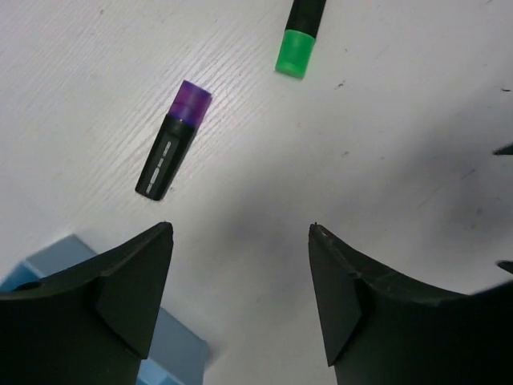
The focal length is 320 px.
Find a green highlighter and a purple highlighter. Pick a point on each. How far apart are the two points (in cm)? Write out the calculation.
Green highlighter: at (305, 16), depth ≈ 25.7 cm
Purple highlighter: at (182, 120), depth ≈ 26.1 cm
Gap across the image ≈ 13.3 cm
Depth gap = 26.1 − 25.7 = 0.4 cm
Total distance = √(gap across the image² + depth gap²) = √(13.3² + 0.4²) = 13.3 cm
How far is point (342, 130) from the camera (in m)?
0.29
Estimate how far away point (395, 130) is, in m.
0.29
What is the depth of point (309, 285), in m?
0.31
